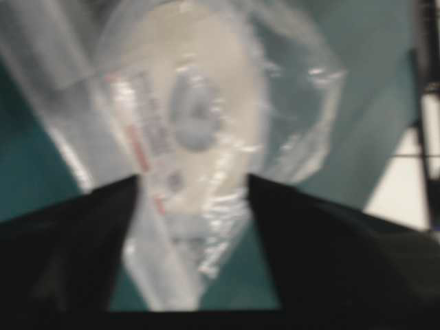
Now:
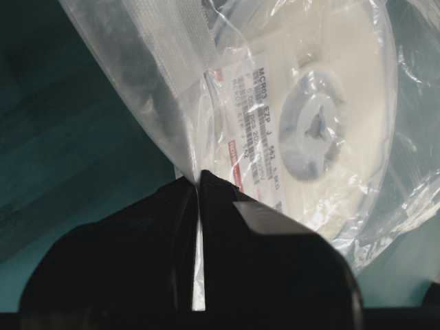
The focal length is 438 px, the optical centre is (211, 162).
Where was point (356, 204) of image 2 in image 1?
[243, 172]
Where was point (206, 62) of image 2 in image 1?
[109, 62]
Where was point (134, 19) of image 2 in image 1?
[56, 33]
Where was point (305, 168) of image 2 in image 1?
[197, 142]
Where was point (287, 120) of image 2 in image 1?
[176, 105]
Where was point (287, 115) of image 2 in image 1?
[175, 101]
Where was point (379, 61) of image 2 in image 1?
[247, 63]
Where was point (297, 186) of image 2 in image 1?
[190, 155]
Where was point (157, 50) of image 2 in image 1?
[73, 53]
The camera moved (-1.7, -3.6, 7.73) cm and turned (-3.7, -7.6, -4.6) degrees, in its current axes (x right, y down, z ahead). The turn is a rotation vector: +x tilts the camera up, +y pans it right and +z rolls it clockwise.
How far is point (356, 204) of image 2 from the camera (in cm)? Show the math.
Same point in image 1: (243, 172)
Lens distortion: small
With the camera's turn undone = (243, 172) rotated by (3.7, 7.6, 4.6) degrees = (303, 149)
Parallax in y = 149 - 204 = -55 px
Pixels from centre = 149 - 162 = -13 px
Depth = (focal length × move down - pixels from centre × move ahead) / parallax = (438 × (-3.6) - (-13) × 7.73) / (-55) = (-1576.8 - (-100.49)) / (-55) = -1476.31 / (-55) = 26.8 cm
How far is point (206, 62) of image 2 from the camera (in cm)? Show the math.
Same point in image 1: (109, 62)
Lens distortion: small
With the camera's turn undone = (109, 62) rotated by (3.7, 7.6, 4.6) degrees = (177, 29)
Parallax in y = 29 - 62 = -33 px
Pixels from centre = 29 - 162 = -133 px
Depth = (focal length × move down - pixels from centre × move ahead) / parallax = (438 × (-3.6) - (-133) × 7.73) / (-33) = (-1576.8 - (-1028.09)) / (-33) = -548.71 / (-33) = 16.6 cm
